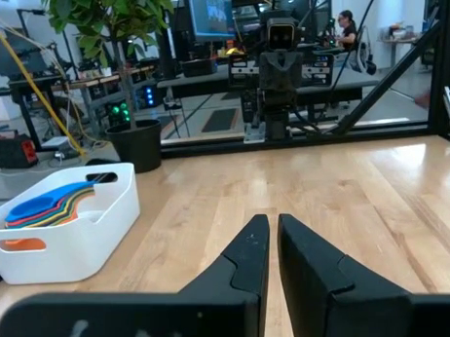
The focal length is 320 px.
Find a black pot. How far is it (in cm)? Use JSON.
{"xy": [136, 142], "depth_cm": 67.6}
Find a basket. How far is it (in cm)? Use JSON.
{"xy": [80, 243], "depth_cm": 36.1}
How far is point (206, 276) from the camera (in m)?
0.065
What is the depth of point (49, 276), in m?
0.374
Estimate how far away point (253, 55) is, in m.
0.564
